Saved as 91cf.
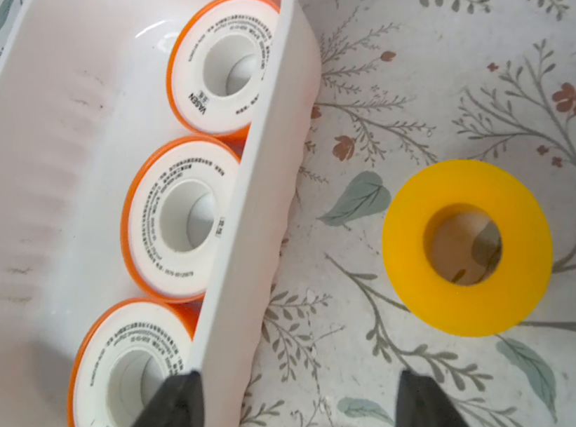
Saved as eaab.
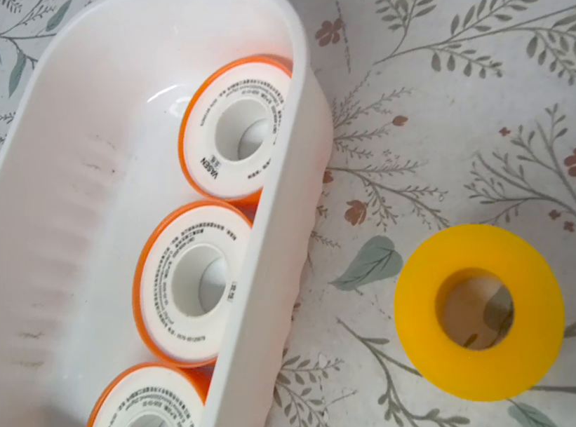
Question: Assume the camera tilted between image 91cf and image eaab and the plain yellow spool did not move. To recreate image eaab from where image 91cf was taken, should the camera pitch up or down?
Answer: Up.

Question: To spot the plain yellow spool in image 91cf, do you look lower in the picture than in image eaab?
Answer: No.

